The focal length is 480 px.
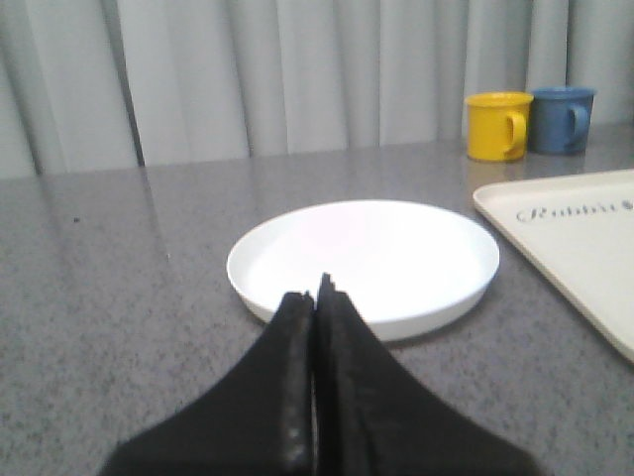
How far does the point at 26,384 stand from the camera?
266mm

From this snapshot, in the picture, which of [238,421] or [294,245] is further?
[294,245]

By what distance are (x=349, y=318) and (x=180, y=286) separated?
283 mm

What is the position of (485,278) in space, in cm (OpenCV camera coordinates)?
(10.5, 3.9, 30.6)

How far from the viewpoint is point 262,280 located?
349mm

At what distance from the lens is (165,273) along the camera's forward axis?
38.2 centimetres

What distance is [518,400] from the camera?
0.225 metres

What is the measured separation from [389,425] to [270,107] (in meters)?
0.673

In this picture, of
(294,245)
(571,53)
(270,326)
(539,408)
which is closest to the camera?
(270,326)

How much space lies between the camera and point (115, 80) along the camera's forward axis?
68.2cm

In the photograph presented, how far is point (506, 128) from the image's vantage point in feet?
1.868

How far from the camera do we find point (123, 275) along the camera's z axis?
0.384 m

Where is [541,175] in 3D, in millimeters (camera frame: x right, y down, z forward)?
(243, -45, 532)

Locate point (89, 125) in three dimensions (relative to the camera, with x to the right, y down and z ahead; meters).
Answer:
(-0.324, -0.128, 0.695)

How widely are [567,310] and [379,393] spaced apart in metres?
0.257

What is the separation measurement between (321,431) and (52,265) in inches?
15.51

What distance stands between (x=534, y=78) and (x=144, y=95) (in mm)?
549

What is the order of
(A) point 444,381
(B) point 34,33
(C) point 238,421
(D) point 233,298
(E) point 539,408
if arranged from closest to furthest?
1. (C) point 238,421
2. (E) point 539,408
3. (A) point 444,381
4. (D) point 233,298
5. (B) point 34,33

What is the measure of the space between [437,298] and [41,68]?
637 millimetres

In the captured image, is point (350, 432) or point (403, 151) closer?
point (350, 432)

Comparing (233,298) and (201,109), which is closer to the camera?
(233,298)

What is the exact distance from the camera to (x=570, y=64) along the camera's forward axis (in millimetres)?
706

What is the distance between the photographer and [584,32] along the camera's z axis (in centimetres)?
68.2
